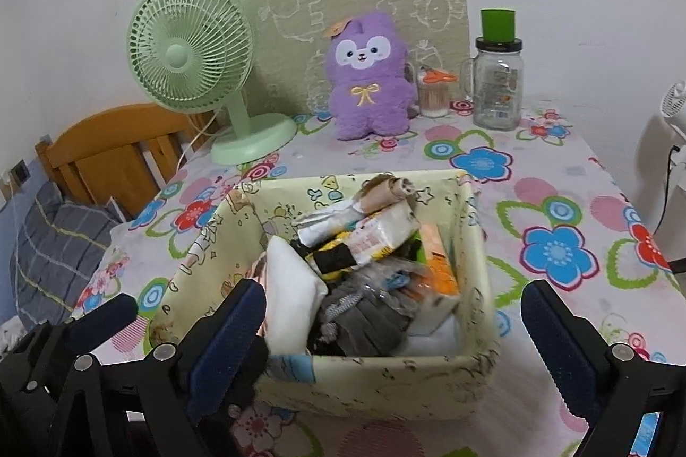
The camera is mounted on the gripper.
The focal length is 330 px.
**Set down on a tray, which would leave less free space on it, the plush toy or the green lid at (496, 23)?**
the plush toy

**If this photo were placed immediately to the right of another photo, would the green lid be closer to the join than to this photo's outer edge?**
no

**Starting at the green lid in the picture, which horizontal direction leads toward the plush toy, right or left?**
left

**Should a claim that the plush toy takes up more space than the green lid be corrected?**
no

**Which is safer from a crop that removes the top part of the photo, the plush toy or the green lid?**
the plush toy

